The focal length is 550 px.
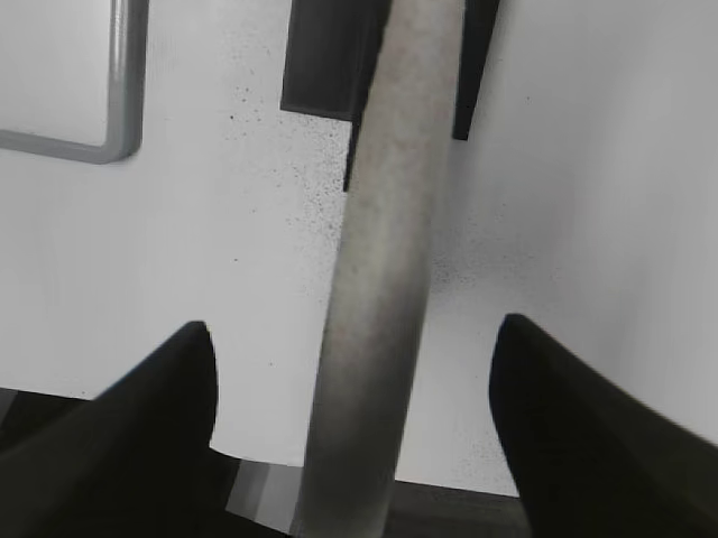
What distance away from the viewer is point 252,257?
250mm

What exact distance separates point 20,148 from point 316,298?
0.451 ft

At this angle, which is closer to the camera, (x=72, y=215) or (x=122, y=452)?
(x=122, y=452)

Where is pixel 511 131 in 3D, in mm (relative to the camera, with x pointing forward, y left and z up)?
(230, -62, 49)

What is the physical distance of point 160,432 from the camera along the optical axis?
9.0 cm

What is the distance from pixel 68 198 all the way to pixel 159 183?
0.04m

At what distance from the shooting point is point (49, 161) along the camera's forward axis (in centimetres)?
23.4

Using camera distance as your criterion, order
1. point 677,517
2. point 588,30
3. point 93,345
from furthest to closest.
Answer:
point 93,345, point 588,30, point 677,517

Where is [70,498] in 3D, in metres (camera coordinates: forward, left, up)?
(0.064, 0.034, -0.029)

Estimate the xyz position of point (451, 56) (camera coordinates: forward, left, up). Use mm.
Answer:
(90, -15, 31)

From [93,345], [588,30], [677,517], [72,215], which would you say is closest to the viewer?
[677,517]

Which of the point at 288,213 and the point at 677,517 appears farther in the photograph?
the point at 288,213

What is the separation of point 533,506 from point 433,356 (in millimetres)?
171

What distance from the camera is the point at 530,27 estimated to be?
8.48 inches

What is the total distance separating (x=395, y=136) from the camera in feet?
0.30

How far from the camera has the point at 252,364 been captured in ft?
0.89

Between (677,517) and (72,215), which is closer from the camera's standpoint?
(677,517)

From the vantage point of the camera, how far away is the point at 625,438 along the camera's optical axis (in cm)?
7.5

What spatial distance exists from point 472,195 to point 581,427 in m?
0.17

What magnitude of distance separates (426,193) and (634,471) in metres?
0.05

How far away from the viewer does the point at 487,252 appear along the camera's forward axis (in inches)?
9.83

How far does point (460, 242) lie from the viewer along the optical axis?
0.25 m

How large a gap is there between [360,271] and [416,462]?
228 mm
